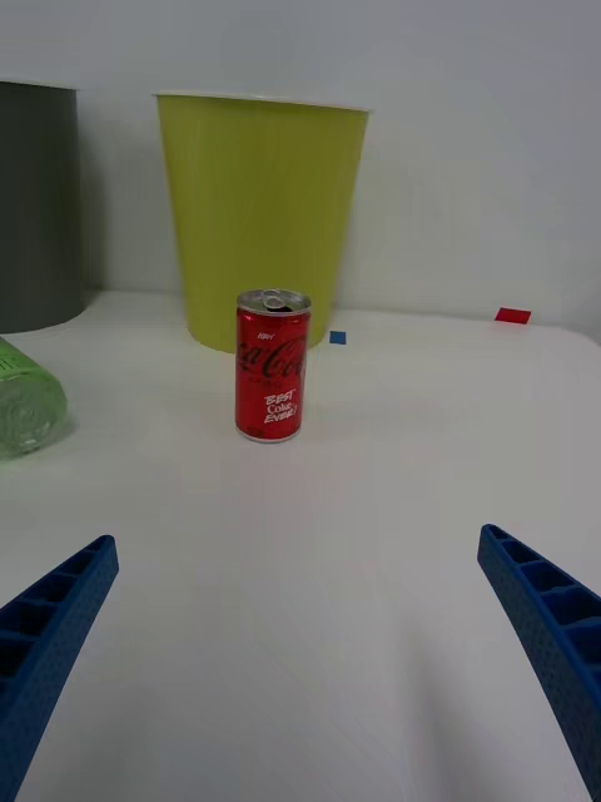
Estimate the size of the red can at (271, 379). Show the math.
Real span ≈ 11.1 cm
Opposite edges: (271, 441), (273, 290)
Apparent span = √((273 - 271)² + (441 - 290)²) = 151 px
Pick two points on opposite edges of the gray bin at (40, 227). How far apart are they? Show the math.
Real span ≈ 22.9 cm
Opposite edges: (41, 87), (41, 327)
Apparent span = 327 - 87 = 240 px
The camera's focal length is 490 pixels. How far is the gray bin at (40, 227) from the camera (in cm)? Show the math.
Distance from the camera = focal length · real span / apparent span = 490 · 22.9 / 240 = 46.8 cm
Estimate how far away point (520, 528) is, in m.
0.312
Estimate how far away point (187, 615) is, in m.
0.241
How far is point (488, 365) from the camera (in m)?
0.532
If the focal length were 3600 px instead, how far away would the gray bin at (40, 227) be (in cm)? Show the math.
Distance from the camera = focal length · real span / apparent span = 3600 · 22.9 / 240 = 343.5 cm
